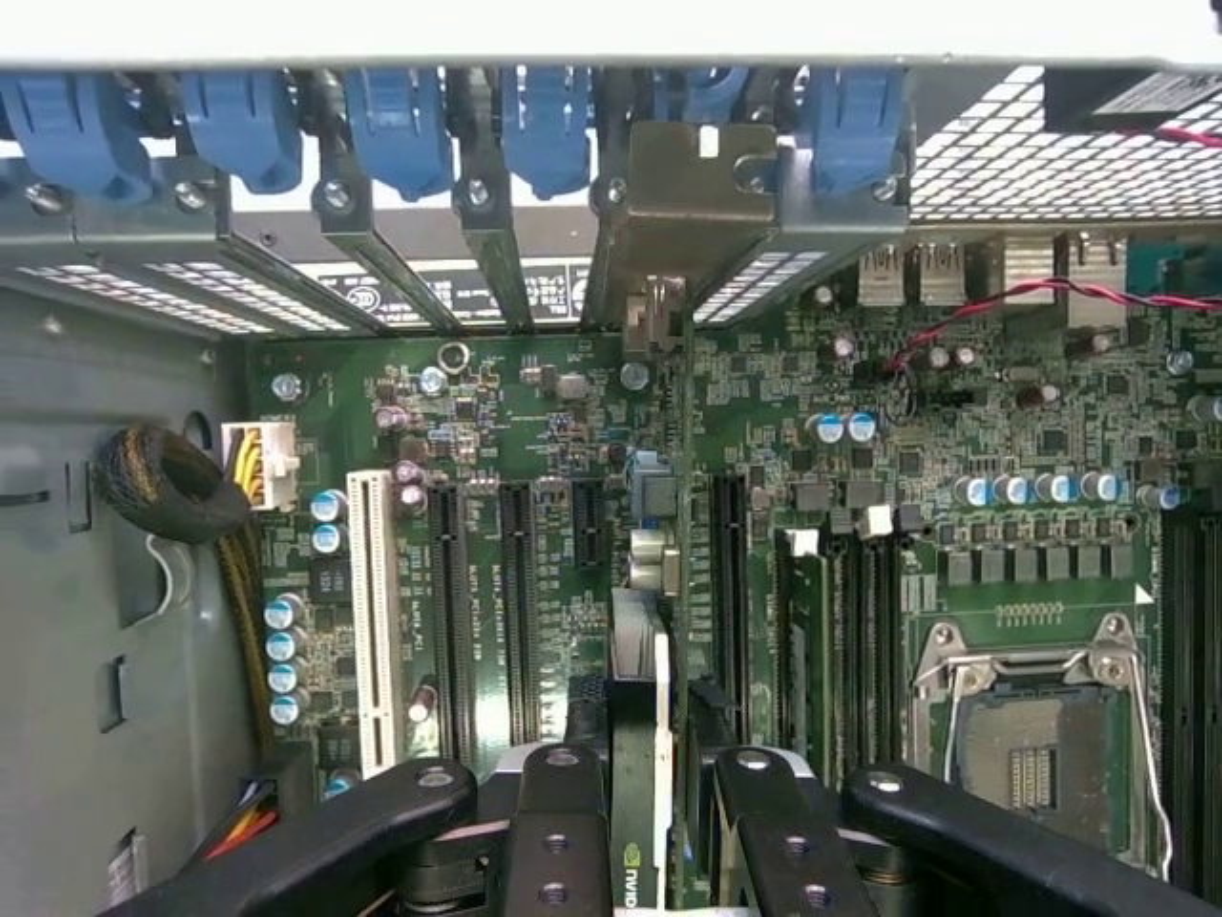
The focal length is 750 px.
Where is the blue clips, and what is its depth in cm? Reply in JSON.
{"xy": [401, 125], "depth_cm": 9.5}
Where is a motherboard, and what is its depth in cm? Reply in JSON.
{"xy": [955, 402], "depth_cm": 22.3}
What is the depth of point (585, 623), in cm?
22.3
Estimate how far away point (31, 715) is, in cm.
13.4
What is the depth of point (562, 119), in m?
0.098
